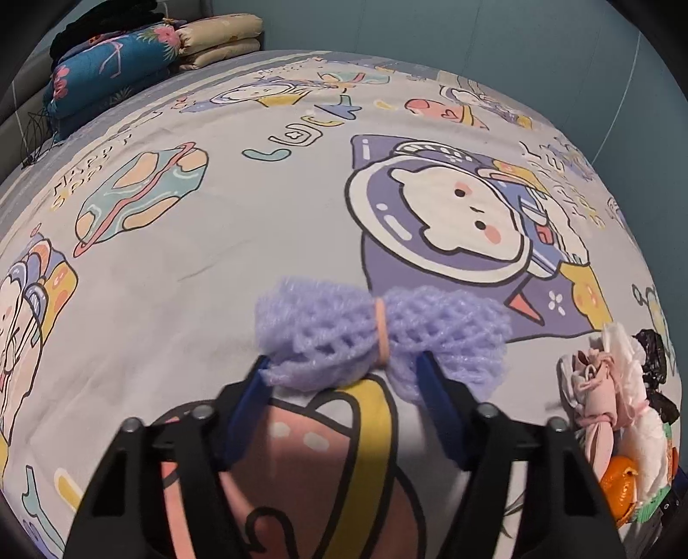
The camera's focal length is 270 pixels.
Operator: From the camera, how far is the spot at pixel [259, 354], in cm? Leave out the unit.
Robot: 12.3
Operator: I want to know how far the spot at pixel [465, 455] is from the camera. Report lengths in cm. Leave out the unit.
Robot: 6.3
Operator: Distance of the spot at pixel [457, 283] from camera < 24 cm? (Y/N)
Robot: Y
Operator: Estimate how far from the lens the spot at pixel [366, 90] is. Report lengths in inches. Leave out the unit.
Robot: 15.7
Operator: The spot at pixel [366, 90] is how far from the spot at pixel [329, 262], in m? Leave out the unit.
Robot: 0.446
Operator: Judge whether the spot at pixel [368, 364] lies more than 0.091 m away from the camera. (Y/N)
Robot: Y
